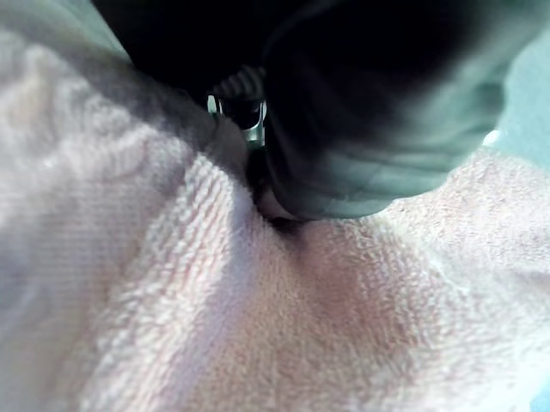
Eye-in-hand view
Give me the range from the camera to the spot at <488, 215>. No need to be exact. 10 centimeters
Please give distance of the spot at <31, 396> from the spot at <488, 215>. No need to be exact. 17 centimeters
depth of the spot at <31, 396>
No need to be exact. 8 centimeters
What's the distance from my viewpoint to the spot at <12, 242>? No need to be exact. 10 centimeters
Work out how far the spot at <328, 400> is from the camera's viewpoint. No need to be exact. 8 centimeters
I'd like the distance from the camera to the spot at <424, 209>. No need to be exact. 9 centimeters
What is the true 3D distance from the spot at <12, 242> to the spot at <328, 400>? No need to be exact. 13 centimeters
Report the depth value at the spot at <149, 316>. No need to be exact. 8 centimeters
